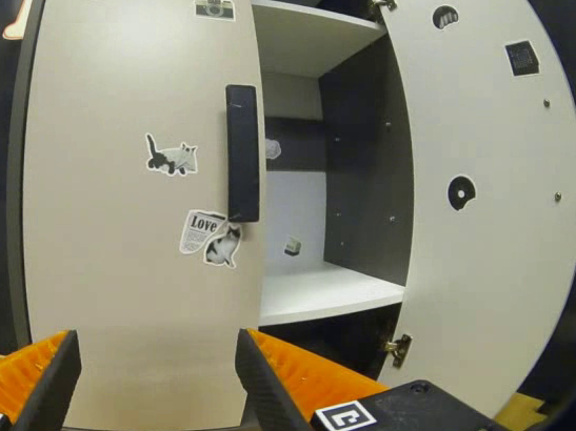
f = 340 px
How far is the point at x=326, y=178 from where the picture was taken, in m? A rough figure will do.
Depth: 0.72 m.
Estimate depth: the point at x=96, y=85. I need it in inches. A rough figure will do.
The depth is 11 in.
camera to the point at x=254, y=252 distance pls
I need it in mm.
Roughly 344 mm from the viewpoint.
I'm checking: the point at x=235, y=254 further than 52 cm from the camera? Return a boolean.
False
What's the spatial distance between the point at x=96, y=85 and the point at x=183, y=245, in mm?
I get 200 mm.
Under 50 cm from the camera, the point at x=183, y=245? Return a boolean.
True
